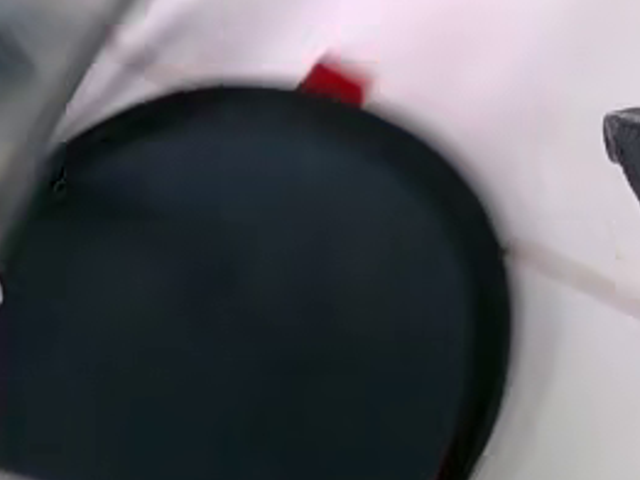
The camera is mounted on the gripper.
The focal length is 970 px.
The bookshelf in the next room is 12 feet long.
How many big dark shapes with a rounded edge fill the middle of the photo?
Just one
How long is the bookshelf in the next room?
12 feet
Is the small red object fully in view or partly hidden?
It is partly hidden.
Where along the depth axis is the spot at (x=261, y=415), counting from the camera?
28.6 centimeters
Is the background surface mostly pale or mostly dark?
The background surface is mostly pale.
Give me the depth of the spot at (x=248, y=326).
30.3 centimeters
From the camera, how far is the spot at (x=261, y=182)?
33.8 centimeters
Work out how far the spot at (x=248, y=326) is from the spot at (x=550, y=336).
9.7 centimeters
